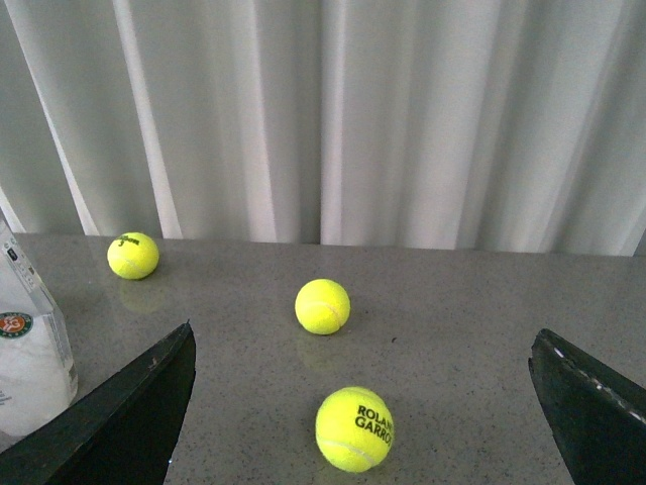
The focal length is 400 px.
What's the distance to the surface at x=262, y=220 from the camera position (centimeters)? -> 69.3
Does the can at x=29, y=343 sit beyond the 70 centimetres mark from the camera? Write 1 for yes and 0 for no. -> 0
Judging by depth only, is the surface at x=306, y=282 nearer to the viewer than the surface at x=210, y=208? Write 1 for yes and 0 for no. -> 1
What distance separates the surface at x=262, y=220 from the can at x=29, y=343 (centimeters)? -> 40.5
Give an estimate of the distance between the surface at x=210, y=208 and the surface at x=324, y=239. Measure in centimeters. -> 20.8
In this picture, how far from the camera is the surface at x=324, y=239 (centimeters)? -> 71.0
